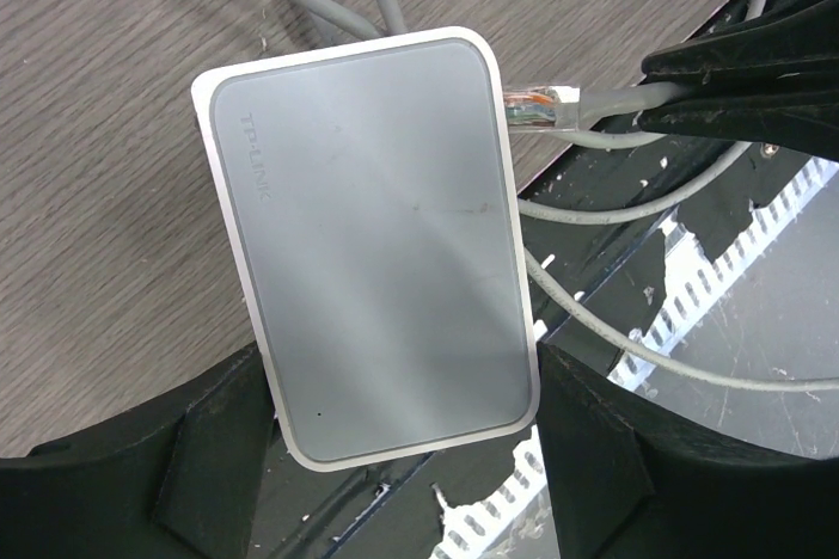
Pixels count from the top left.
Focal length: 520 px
Measured across, the grey TP-Link switch located at (372, 239) comes to 2.7 inches.
The distance separating the grey TP-Link switch located at (372, 239) and the plug located at (533, 105) is roughly 2.0 inches.
The longest visible dimension of the grey TP-Link switch located at (372, 239) is 4.0 inches.
The plug located at (533, 105) sits 5.0 inches from the camera.
